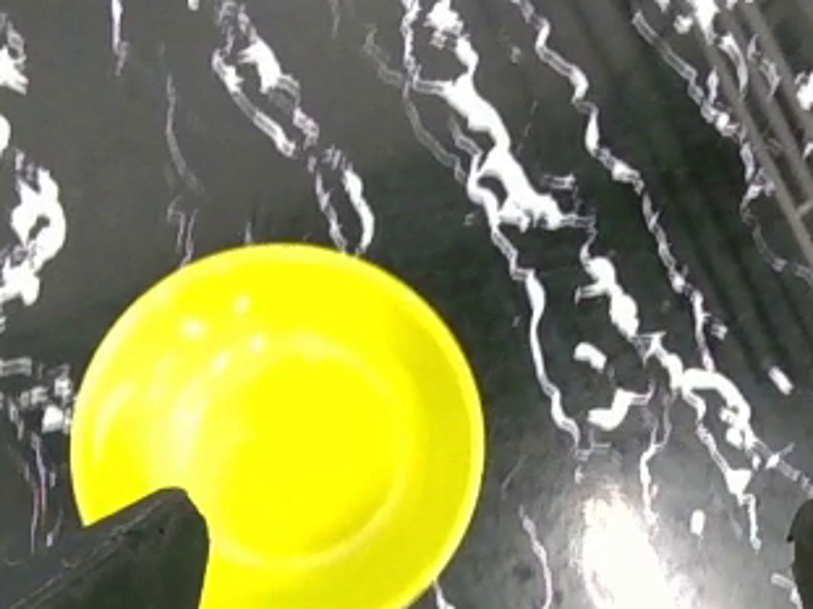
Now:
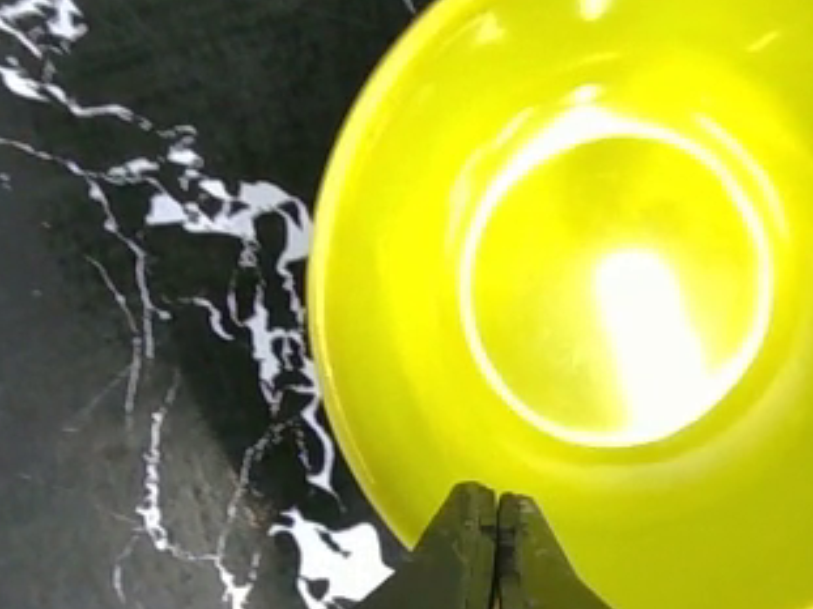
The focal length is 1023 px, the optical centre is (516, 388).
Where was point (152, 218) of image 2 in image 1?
[45, 422]
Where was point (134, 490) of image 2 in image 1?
hidden
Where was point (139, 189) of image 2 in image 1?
[37, 407]
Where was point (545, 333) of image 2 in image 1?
[277, 463]
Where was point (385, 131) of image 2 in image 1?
[150, 352]
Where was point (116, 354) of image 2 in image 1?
[25, 509]
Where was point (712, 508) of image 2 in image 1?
[380, 554]
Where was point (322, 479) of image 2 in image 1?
hidden
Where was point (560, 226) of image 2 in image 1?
[280, 400]
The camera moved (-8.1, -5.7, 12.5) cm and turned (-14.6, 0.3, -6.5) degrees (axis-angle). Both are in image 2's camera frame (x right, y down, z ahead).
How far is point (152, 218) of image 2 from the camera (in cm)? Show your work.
Same point in image 1: (45, 422)
Lens distortion: small
Without the rotation = (45, 422) rotated by (14.6, -0.3, 6.5) degrees = (38, 101)
Shift in y = 101 - 218 = -117 px
Pixels from centre = 101 - 388 = -287 px
Depth = (focal length * move down - pixels from centre * move ahead) / shift = (1023 * (-5.7) - (-287) * 12.5) / (-117) = (-5831.1 - (-3587.5)) / (-117) = -2243.6 / (-117) = 19.2 cm
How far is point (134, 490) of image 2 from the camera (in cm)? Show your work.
Same point in image 1: hidden, so can't triangulate
Depth ≈ 19.6 cm
